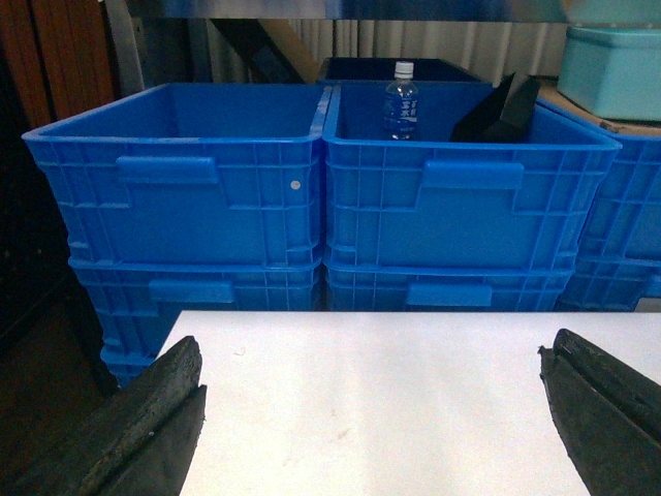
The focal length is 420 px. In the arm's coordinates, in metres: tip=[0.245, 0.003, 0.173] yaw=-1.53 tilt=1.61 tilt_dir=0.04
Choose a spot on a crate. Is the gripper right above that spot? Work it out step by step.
Crate: pixel (176, 173)
Where the gripper would land: below the image
Offset right in the image ≈ -0.172 m
Offset up in the image ≈ 0.340 m
Image right, in the arm's axes = (cos(yaw), sin(yaw)) = (cos(-1.53), sin(-1.53)) = (0.041, -0.999)
Image up, in the arm's axes = (-sin(yaw), cos(yaw)) = (0.999, 0.041)
Move = offset right × image right + offset up × image up = -0.172 × (0.041, -0.999) + 0.340 × (0.999, 0.041) = (0.333, 0.186) m
Goal = tip + move = (0.245, 0.003) + (0.333, 0.186) = (0.578, 0.189) m
Length of the move = √(0.333² + 0.186²) = 0.381 m
Lined up (within 0.02 m)? 0.381 ≥ 0.02, so no
